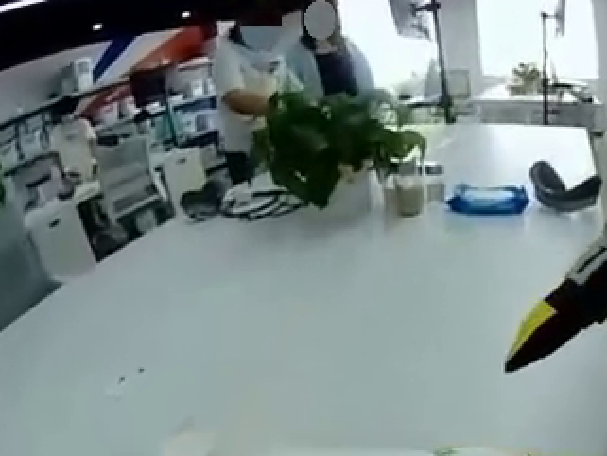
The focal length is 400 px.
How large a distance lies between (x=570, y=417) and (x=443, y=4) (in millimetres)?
6172

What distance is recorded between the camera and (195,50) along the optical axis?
19.806ft

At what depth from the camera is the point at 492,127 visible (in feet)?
5.65

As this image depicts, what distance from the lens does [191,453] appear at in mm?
282

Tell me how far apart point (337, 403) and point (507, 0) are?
5.85m

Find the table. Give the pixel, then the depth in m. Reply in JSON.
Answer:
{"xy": [335, 316], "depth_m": 0.565}

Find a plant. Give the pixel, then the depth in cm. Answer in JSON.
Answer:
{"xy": [335, 137], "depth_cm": 79.5}

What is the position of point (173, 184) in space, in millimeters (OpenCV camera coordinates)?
(-1077, -370, 3161)

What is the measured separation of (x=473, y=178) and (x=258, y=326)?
2.446ft

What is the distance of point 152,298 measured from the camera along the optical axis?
0.76 meters

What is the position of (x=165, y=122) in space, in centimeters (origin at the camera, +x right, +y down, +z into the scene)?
(-149.9, -113.8, 401.0)

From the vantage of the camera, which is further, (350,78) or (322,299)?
(350,78)

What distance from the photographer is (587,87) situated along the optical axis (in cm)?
271.3

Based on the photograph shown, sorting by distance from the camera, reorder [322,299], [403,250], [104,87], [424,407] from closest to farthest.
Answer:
[424,407]
[322,299]
[403,250]
[104,87]

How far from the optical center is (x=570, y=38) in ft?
13.12

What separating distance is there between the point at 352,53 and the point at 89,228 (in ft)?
7.30

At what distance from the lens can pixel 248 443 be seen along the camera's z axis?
0.38 meters

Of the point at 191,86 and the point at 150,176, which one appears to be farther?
the point at 191,86

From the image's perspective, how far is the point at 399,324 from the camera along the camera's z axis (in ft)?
1.68
